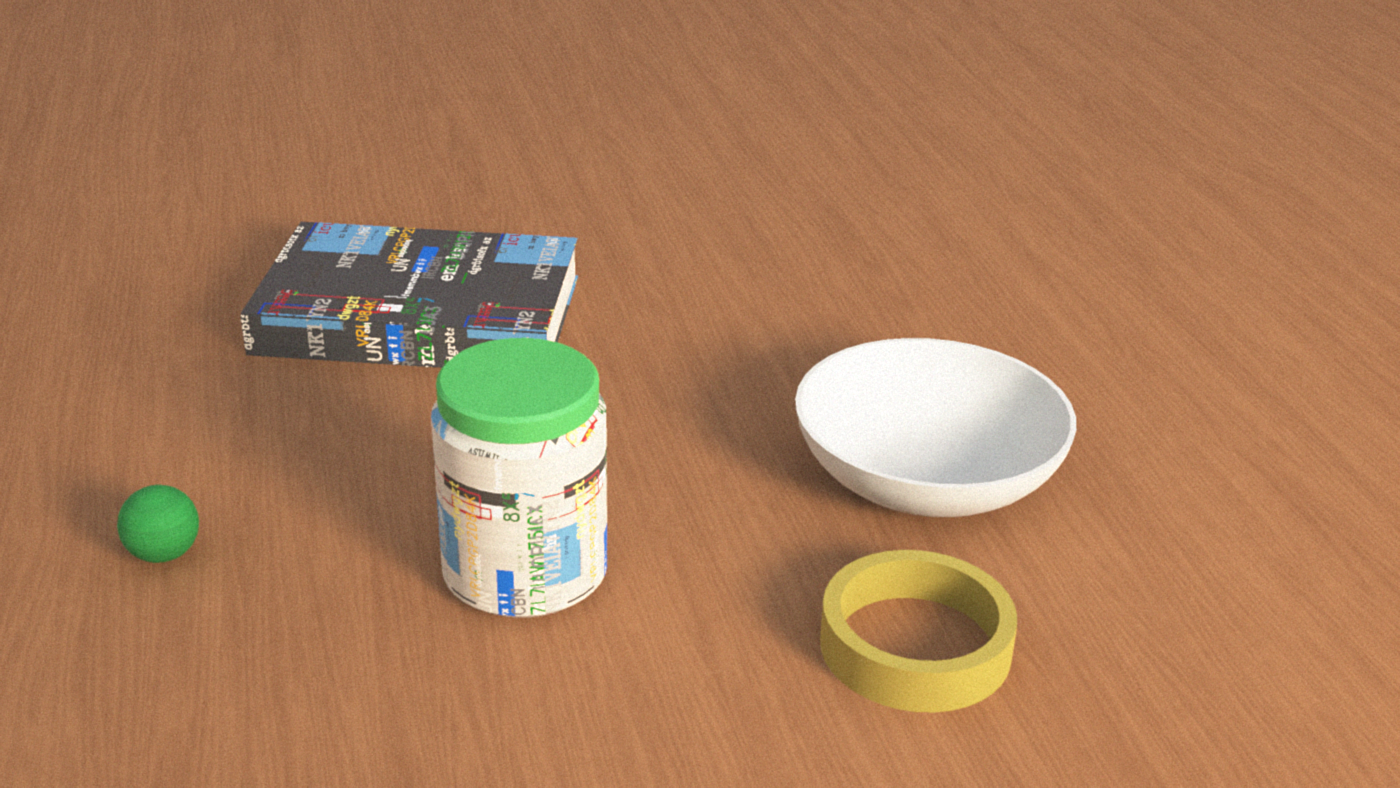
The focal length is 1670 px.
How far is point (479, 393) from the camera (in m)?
0.78
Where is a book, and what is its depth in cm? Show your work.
Pixel: (406, 293)
Edge pixels: (257, 287), (568, 306)
Apparent span = √((568 − 257)² + (306 − 287)²) = 312 px
Actual span ≈ 19.5 cm
Depth = focal length × actual span ÷ apparent span = 1670 × 19.5 ÷ 312 = 104.4 cm
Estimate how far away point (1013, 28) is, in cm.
158.1
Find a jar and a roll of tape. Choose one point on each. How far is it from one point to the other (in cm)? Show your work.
Jar: at (521, 476), depth ≈ 77.3 cm
Roll of tape: at (913, 675), depth ≈ 76.3 cm
Gap in the image plane ≈ 20.2 cm
Depth gap = 77.3 − 76.3 = 1.0 cm
Distance = √(gap in the image plane² + depth gap²) = √(20.2² + 1.0²) = 20.2 cm
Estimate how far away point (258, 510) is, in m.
0.90
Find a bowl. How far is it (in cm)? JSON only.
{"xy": [934, 425], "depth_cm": 97.3}
